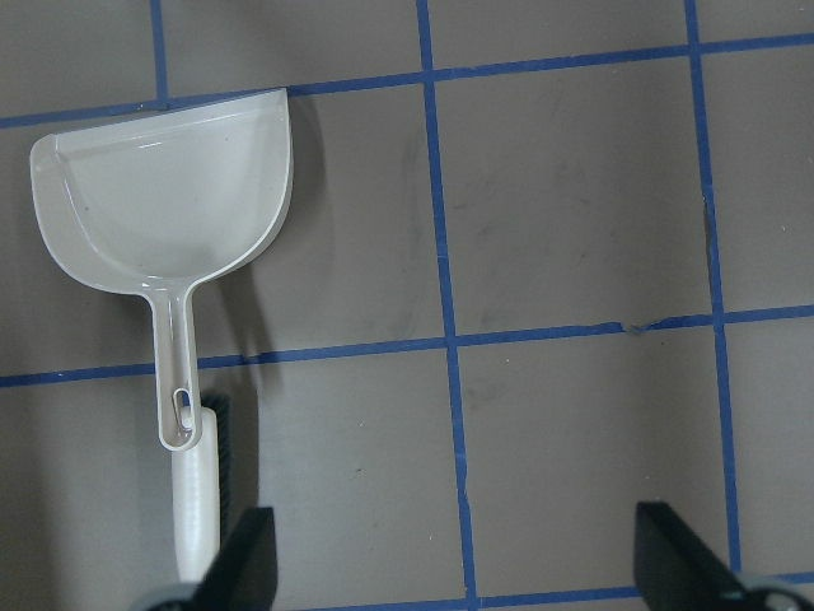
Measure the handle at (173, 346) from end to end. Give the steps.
Physical size ~ 12.4 cm
Edges: (169, 291), (181, 449)
Size in pixels = sqrt((181 - 169)**2 + (449 - 291)**2) = 158 px
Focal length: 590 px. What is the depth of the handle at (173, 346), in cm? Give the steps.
Distance = focal length * physical size / size in pixels = 590 * 12.4 / 158 = 46.3 cm
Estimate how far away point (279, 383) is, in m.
0.540
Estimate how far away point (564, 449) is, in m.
0.532
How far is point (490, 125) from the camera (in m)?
0.528
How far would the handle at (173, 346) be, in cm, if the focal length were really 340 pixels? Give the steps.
Distance = focal length * physical size / size in pixels = 340 * 12.4 / 158 = 26.7 cm
